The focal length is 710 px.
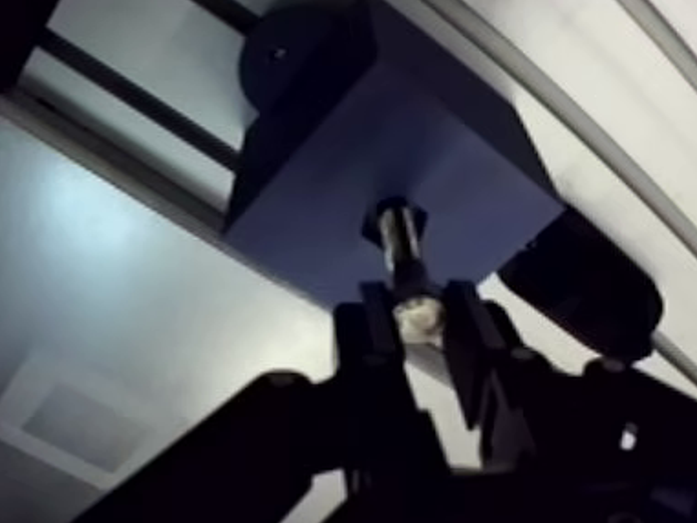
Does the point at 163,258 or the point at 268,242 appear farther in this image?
the point at 163,258

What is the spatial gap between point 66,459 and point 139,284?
15.2 centimetres

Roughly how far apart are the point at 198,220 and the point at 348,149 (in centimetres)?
10.9

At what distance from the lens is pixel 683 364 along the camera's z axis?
1.188 ft

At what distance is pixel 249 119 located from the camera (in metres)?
0.263

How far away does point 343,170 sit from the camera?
19.6 centimetres

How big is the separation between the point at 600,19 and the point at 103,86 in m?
0.190

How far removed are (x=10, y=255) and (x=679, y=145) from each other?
29.2cm

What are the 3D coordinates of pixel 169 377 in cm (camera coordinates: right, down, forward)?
(-8.7, 5.7, 33.2)

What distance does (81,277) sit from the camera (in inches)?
11.52

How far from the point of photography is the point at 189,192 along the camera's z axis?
282mm

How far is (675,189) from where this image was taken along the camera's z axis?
0.283 meters

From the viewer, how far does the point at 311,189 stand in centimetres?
20.0

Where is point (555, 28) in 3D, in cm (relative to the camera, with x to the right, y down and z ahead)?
(7.7, -8.5, 24.0)

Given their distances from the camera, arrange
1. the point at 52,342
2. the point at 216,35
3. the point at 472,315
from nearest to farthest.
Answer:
1. the point at 472,315
2. the point at 216,35
3. the point at 52,342

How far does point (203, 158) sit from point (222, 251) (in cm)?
4.0

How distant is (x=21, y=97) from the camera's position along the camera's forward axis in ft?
0.817

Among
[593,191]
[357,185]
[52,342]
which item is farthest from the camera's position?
[52,342]

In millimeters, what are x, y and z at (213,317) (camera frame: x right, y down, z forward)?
(-60, 25, 308)

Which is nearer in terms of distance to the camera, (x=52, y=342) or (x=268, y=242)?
(x=268, y=242)

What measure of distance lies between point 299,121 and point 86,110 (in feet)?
0.338

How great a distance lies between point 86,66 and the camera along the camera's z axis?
9.82 inches

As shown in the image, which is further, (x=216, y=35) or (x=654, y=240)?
(x=654, y=240)
